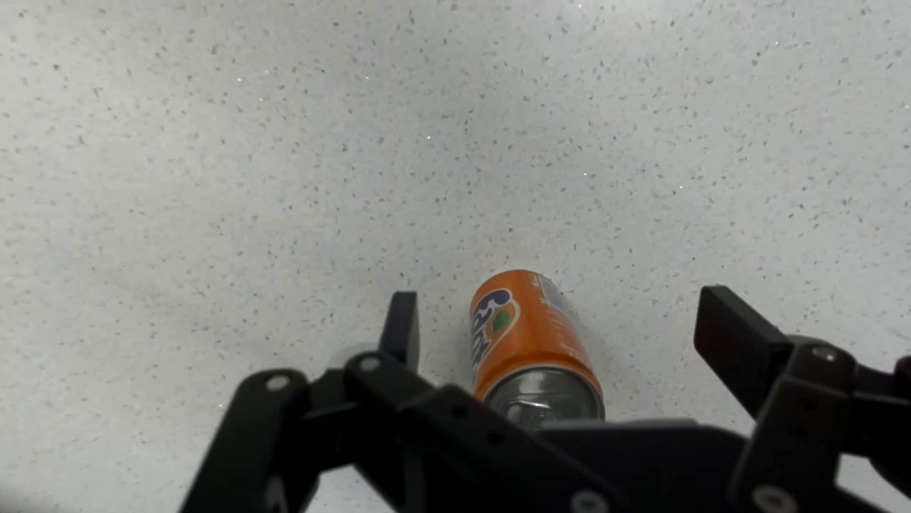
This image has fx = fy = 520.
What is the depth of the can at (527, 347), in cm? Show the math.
Real size ≈ 5.2 cm
Endpoints: (471, 355), (582, 341)
Size in pixels = √((582 − 471)² + (355 − 341)²) = 112 px
Distance from the camera = focal length × real size / size in pixels = 520 × 5.2 / 112 = 24.1 cm
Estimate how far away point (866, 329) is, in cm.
32.3
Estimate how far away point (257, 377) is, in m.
0.109
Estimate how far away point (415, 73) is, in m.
0.273
